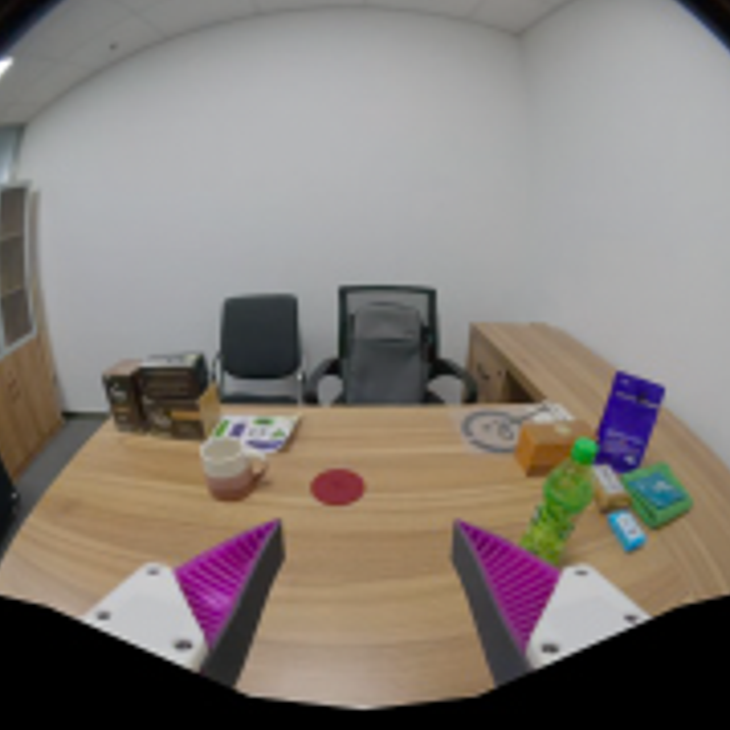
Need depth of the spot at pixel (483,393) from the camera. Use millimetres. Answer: ~1390 millimetres
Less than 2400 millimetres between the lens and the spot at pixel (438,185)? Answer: yes
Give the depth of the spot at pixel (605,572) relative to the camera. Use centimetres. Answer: ~35.2 centimetres
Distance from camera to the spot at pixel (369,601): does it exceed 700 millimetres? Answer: no
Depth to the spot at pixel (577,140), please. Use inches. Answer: ~43.6 inches
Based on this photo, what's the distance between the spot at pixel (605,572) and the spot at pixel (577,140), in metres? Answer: ~1.613 metres
